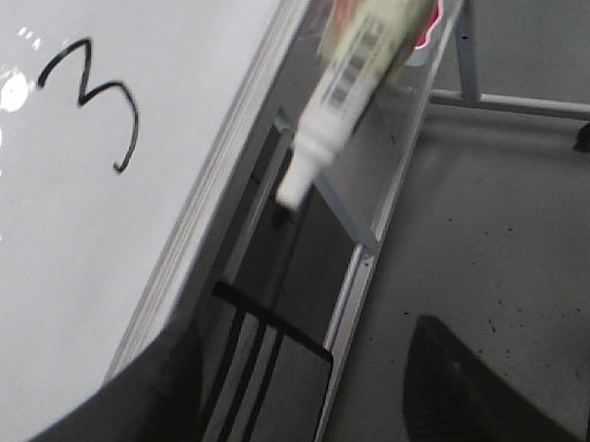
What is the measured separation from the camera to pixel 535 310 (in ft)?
3.328

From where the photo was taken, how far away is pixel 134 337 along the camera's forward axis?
0.302 meters

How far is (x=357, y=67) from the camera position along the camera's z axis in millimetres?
141

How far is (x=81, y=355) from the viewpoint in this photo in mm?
288

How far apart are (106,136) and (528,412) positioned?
0.263 meters

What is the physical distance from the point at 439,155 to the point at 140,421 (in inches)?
46.55

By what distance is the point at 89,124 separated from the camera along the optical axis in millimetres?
294

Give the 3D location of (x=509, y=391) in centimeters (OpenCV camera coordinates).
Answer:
(3.1, 2.5, 8.4)

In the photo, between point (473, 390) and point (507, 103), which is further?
point (507, 103)

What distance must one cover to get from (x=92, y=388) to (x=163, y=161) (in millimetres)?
121

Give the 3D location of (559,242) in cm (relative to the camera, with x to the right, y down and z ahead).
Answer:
(48.7, 3.9, 104.8)

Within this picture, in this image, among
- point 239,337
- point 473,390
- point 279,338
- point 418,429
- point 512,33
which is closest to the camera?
point 473,390

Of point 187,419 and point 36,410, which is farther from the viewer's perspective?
point 36,410

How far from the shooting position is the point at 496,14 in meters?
1.291

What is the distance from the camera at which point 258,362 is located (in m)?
0.477

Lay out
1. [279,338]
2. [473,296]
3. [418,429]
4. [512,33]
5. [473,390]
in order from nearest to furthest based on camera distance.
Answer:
[473,390], [418,429], [279,338], [473,296], [512,33]

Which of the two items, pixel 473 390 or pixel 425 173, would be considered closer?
pixel 473 390

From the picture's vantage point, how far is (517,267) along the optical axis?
1055 mm

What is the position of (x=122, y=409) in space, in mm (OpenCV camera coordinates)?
(-23, 25, 78)

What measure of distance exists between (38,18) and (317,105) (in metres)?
0.203

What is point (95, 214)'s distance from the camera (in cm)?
29.3

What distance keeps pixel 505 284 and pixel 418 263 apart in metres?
0.163

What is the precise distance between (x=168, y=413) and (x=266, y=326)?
392 mm
